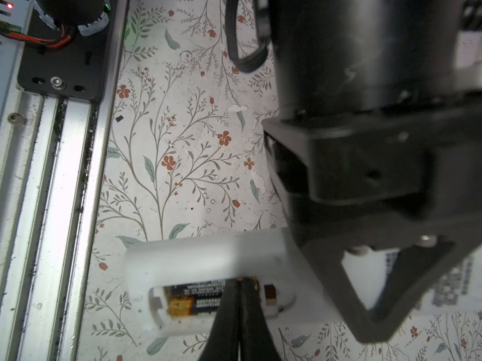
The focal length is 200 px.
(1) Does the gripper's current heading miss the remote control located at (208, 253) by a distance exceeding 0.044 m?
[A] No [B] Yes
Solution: A
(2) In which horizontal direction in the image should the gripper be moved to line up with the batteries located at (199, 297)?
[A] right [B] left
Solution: B
